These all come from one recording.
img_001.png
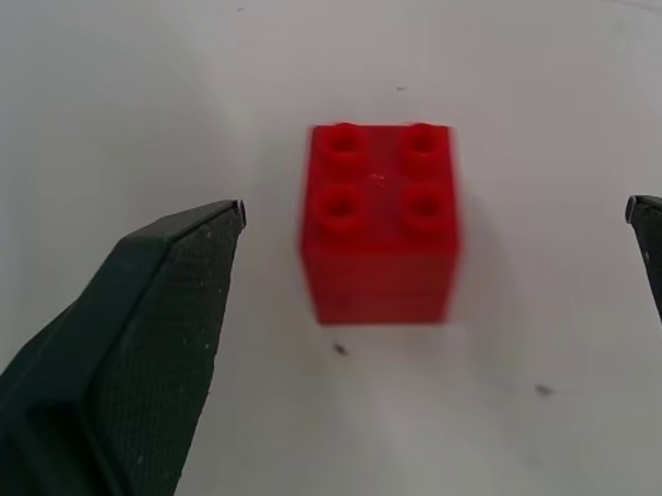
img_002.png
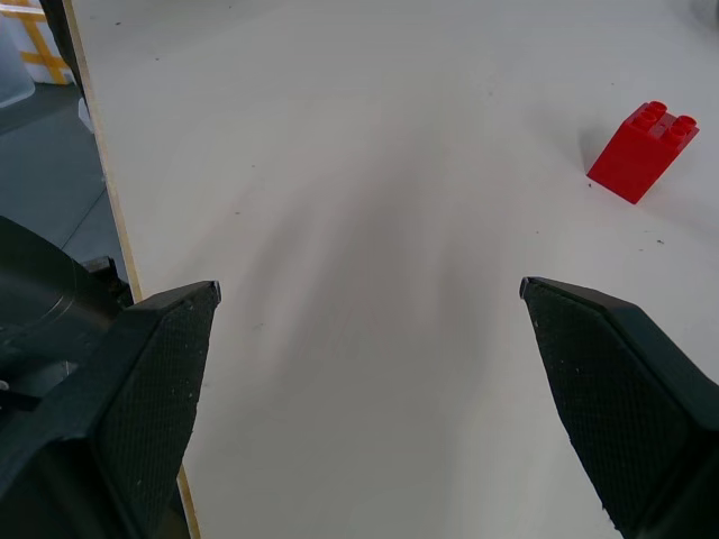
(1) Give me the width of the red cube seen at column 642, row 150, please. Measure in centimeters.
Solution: 3.1
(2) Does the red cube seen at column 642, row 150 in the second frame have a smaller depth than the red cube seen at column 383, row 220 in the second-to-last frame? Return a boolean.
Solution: False
